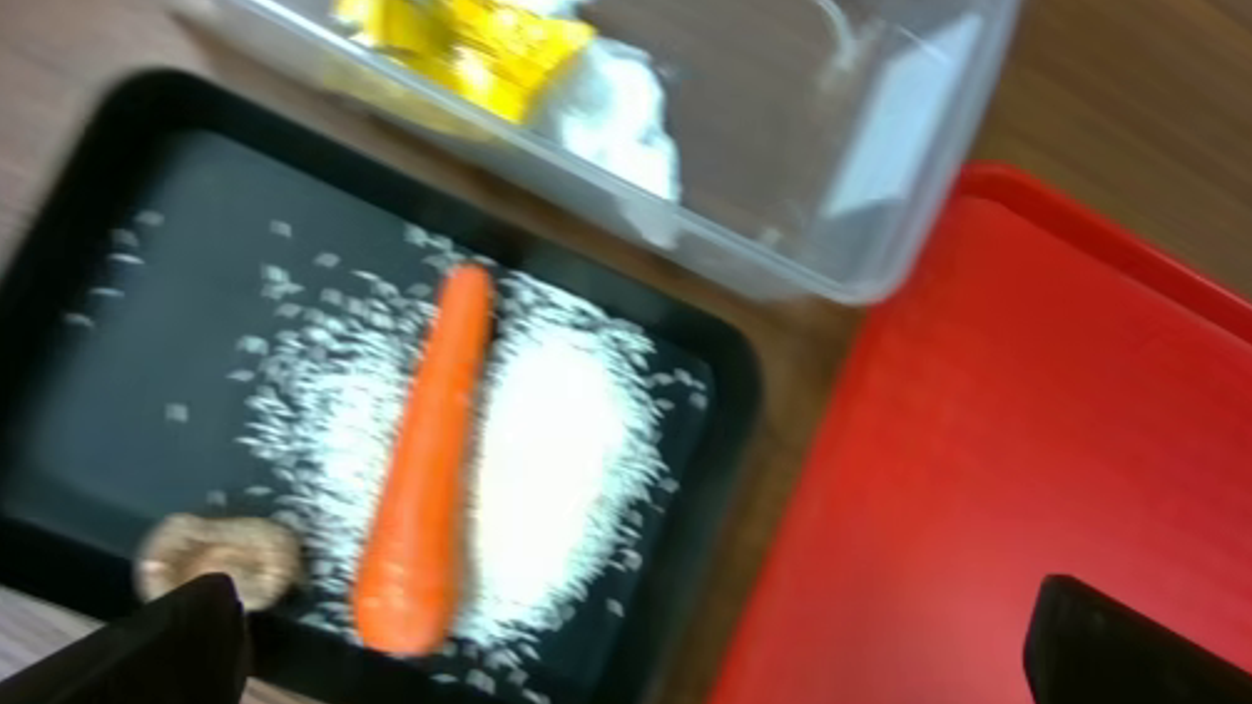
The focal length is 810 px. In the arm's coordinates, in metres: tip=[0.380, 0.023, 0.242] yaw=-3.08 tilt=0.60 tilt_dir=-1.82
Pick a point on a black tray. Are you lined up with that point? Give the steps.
Black tray: at (41, 468)
Going straight down, the gripper lands at: (513, 474)
Gap right in the picture ≈ -0.178 m
Gap up in the picture ≈ 0.001 m
Picture right, in the arm's axes = (cos(yaw), sin(yaw)) = (cos(-3.08), sin(-3.08)) = (-0.998, -0.062)
Picture up, in the arm's axes = (-sin(yaw), cos(yaw)) = (0.062, -0.998)
Move = gap right × picture right + gap up × picture up = -0.178 × (-0.998, -0.062) + 0.001 × (0.062, -0.998) = (0.178, 0.010) m
New position = tip + move = (0.380, 0.023) + (0.178, 0.010) = (0.558, 0.033) m
Length of the move = √(0.178² + 0.010²) = 0.178 m
Lined up (within 0.02 m)? 0.178 ≥ 0.02, so no
